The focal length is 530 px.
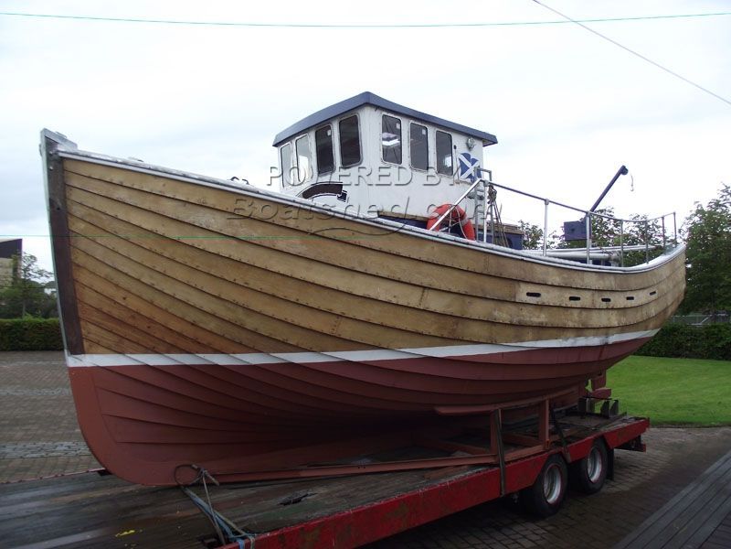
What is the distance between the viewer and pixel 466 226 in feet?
16.9

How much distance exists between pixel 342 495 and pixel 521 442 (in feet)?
7.13

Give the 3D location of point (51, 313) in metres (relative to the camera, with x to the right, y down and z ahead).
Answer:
(-18.28, 2.26, 31.03)

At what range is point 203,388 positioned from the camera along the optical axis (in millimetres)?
3857

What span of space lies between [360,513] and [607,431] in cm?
370

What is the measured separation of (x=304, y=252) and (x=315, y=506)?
183 centimetres

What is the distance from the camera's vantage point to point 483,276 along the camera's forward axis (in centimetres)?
432

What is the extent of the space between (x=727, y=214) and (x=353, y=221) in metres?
23.8

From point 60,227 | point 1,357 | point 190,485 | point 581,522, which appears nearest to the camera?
point 60,227

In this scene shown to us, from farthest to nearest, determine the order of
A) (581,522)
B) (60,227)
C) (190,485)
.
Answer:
(581,522) → (190,485) → (60,227)

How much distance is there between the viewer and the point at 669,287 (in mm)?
7168

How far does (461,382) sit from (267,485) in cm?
180

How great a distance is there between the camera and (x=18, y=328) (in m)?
23.1

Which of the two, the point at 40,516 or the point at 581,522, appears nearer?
the point at 40,516

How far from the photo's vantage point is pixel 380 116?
17.4 feet

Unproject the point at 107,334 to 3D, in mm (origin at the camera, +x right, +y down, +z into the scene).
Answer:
(-1774, 411, 3662)

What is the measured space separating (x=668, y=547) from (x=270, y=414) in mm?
3462

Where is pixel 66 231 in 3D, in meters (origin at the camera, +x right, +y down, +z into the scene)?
(-1.98, -0.29, 3.52)

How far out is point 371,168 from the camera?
5258 mm

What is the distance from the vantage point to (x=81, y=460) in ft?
23.2

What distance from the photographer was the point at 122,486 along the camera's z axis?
4.57 m

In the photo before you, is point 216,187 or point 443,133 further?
point 443,133

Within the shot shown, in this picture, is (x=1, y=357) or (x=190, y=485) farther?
(x=1, y=357)
